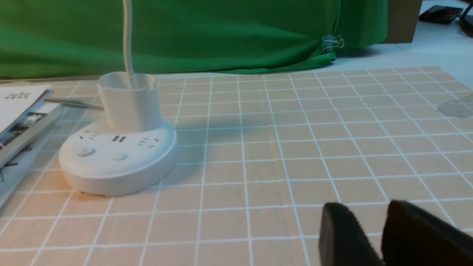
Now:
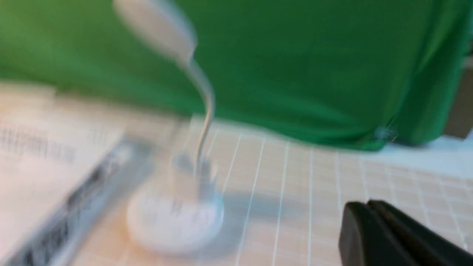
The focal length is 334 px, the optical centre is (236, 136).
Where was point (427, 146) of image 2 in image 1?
[377, 53]
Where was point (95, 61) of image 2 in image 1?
[6, 36]
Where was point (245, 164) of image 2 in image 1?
[195, 99]
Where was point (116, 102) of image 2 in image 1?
[41, 80]
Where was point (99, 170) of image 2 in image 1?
[20, 122]
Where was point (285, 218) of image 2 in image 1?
[248, 130]
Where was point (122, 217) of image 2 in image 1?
[57, 167]
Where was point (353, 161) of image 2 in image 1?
[308, 76]
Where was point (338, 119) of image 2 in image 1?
[282, 38]
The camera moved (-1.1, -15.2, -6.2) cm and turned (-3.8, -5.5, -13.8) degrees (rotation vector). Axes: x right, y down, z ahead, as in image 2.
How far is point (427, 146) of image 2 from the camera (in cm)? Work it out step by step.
Match in image 1: (377, 53)
Lens distortion: small
Corrected for the turn = (377, 53) rotated by (3.8, 5.5, 13.8) degrees = (439, 67)
Parallax in y = 67 − 146 = -79 px
Pixels from centre = 67 − 136 = -69 px
Depth = (focal length × move down − pixels from centre × move ahead) ÷ parallax = (334 × (-15.2) − (-69) × (-6.2)) ÷ (-79) = (-5076.8 − 427.8) ÷ (-79) = -5504.6 ÷ (-79) = 69.7 cm
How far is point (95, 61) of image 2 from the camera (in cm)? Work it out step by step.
Match in image 1: (6, 36)
Lens distortion: small
Corrected for the turn = (6, 36) rotated by (3.8, 5.5, 13.8) degrees = (76, -29)
Parallax in y = -29 − 61 = -90 px
Pixels from centre = -29 − 136 = -165 px
Depth = (focal length × move down − pixels from centre × move ahead) ÷ parallax = (334 × (-15.2) − (-165) × (-6.2)) ÷ (-90) = (-5076.8 − 1023) ÷ (-90) = -6099.8 ÷ (-90) = 67.8 cm
